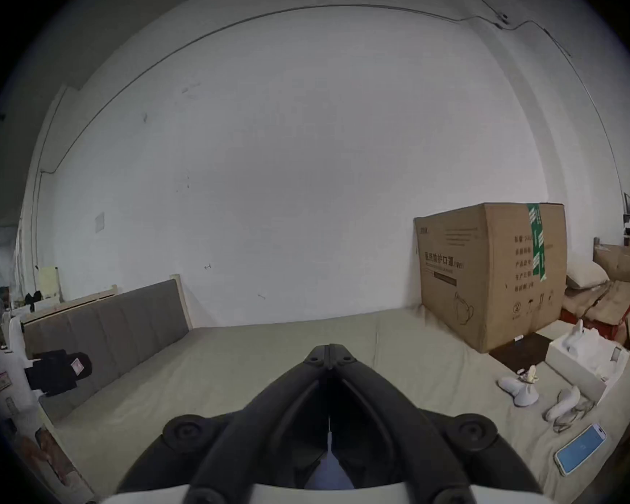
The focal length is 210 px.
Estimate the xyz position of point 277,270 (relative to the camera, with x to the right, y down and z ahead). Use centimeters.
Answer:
(-21.4, 10.2, 114.5)

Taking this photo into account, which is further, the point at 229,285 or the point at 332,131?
the point at 229,285

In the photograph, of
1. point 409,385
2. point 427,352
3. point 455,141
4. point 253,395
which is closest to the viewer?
point 409,385

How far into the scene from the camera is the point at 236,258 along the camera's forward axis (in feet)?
3.815

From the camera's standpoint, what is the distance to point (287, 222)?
1124 millimetres

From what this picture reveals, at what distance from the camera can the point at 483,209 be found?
0.466m

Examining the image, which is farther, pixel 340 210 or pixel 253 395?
pixel 340 210

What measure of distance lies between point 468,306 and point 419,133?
3.320 feet

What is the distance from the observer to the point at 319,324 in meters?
1.042

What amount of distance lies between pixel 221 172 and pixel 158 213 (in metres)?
0.582

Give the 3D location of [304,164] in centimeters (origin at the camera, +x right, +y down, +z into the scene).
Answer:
(-6.4, -48.9, 109.2)

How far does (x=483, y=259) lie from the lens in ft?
1.626

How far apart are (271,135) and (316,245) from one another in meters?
0.716

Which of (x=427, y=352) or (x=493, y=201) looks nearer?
(x=427, y=352)

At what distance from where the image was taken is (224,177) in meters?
1.137

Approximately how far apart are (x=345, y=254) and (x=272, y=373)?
27.76 inches

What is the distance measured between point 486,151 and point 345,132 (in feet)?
3.235

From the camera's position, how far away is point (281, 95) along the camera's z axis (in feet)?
3.486

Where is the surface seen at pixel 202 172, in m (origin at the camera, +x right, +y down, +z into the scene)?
(-0.728, -0.517, 1.148)

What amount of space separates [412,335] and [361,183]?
810mm

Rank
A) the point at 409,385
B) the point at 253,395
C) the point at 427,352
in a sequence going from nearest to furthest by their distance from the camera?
the point at 409,385 → the point at 253,395 → the point at 427,352

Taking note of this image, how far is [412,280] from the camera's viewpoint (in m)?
1.083

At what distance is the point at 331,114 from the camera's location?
1.049m
